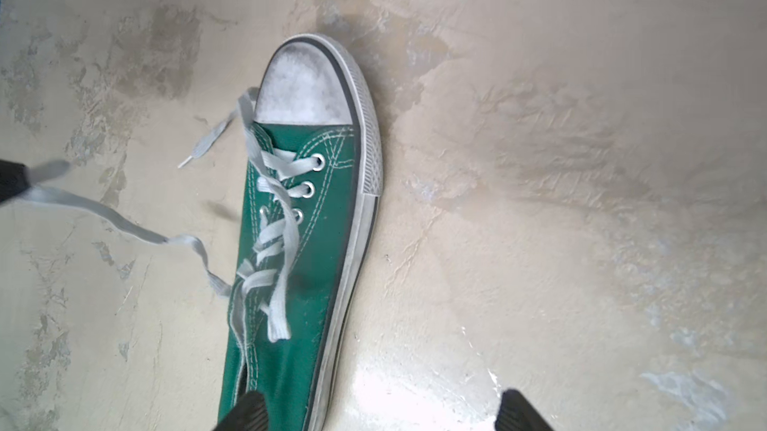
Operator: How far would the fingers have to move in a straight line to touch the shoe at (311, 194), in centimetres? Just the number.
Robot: 14.1
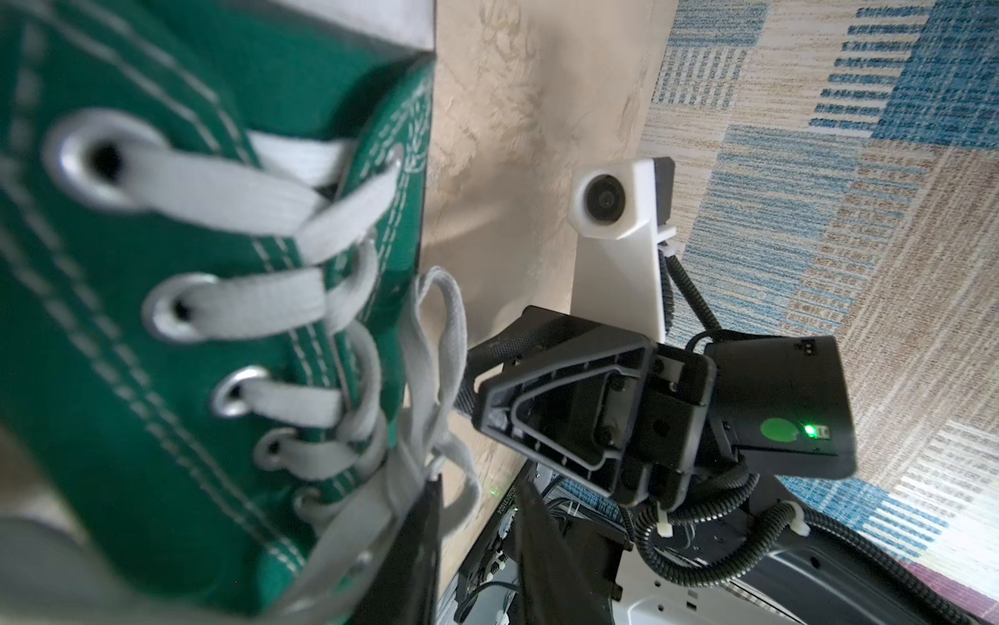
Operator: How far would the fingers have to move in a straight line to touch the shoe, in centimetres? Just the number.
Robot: 9.2
